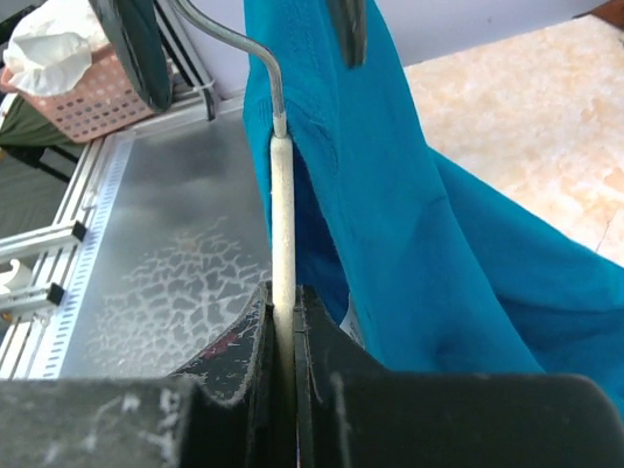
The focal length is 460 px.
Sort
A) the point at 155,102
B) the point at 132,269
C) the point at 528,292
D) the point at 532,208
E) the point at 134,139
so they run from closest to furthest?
the point at 155,102
the point at 528,292
the point at 532,208
the point at 132,269
the point at 134,139

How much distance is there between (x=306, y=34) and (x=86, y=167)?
0.85m

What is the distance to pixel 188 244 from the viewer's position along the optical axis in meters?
0.67

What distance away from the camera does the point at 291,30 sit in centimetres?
15.0

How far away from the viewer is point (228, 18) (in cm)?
74.4

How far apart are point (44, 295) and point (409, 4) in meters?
0.73

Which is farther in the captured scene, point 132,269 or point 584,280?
point 132,269

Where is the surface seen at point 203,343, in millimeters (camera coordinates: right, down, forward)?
(-133, 134, 560)

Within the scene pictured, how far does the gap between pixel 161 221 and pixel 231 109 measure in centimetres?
26.2

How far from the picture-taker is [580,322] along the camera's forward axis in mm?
369

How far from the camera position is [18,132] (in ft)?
4.55

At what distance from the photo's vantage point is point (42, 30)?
76.5cm

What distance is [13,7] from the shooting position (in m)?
0.63

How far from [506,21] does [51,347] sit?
0.87m

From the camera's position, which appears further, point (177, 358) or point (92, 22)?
point (92, 22)

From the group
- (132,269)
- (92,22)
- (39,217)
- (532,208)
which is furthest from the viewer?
(39,217)

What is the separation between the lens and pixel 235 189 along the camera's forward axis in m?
0.71

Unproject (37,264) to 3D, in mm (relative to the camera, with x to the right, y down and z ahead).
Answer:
(-462, 51, 755)

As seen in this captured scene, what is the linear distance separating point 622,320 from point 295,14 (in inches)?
14.32

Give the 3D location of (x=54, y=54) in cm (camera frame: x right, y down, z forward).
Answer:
(-44.7, -31.1, 76.8)

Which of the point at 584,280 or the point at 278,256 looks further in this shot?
the point at 584,280

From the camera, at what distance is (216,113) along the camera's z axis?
0.85 meters
